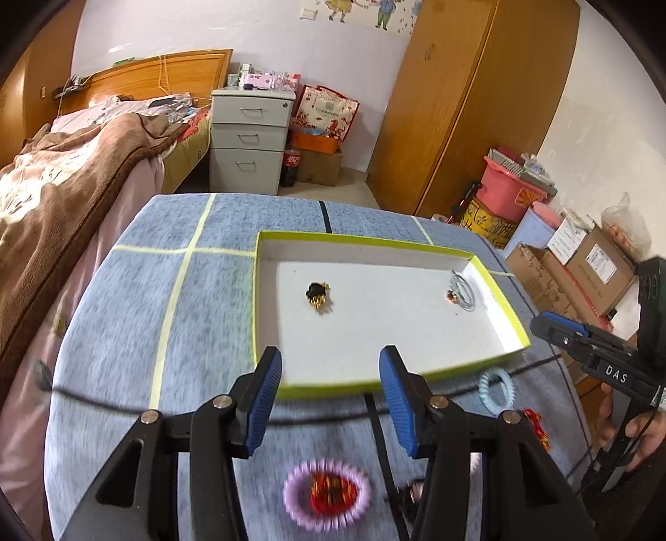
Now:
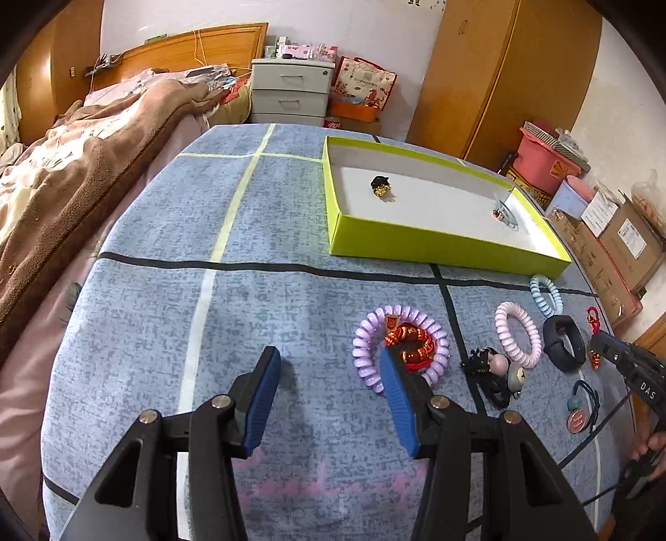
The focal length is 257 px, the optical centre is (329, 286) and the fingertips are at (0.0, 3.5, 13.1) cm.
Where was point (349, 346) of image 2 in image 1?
[278, 494]
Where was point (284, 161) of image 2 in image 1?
[217, 261]
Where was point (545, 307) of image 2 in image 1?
[493, 407]
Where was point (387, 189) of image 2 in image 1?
[323, 300]
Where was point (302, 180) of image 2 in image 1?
[233, 291]
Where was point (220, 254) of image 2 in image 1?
[157, 401]
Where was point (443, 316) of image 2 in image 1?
[372, 452]
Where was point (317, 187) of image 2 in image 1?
[249, 300]
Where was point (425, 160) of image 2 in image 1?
[373, 244]
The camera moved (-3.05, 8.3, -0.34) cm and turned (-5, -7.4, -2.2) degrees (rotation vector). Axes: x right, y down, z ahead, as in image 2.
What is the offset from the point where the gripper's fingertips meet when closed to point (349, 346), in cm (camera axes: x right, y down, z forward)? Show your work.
Same point in image 1: (278, 494)
Lens distortion: too large to triangulate
Estimated depth: about 13.3 cm
Right of the camera = (x - centre x) * depth / focal length = (349 - 329) * 13.3 / 257 = 1.0 cm
Down from the camera = (y - centre y) * depth / focal length = (346 - 286) * 13.3 / 257 = 3.1 cm
From the fingertips = (right, down, depth) - fingertips = (1.0, 3.1, 13.3) - (0.0, 3.5, 13.1) = (1.0, -0.4, 0.2) cm
Would closing now pinch that exact spot? yes
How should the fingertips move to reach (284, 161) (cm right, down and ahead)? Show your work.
Same point in image 1: (217, 261)
Lens distortion: too large to triangulate
Estimated depth: about 24.8 cm
Right of the camera: about -4.7 cm
Down from the camera: about -13.3 cm
From the fingertips = (right, down, depth) - fingertips = (-4.7, -13.3, 24.8) - (0.0, 3.5, 13.1) = (-4.7, -16.8, 11.7) cm
Would closing now pinch that exact spot? no
